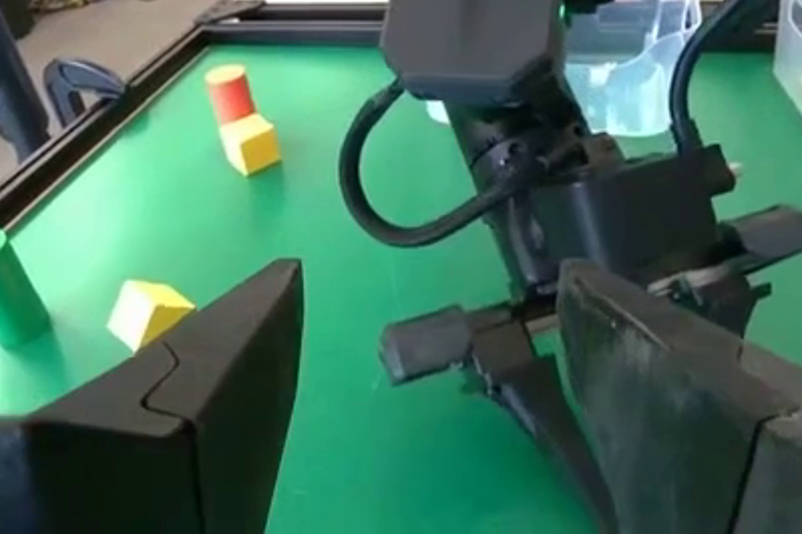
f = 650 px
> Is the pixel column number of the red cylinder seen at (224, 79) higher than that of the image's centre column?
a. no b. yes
a
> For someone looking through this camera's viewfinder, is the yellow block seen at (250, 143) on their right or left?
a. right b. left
b
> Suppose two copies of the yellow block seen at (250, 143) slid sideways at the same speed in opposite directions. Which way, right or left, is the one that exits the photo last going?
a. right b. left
a
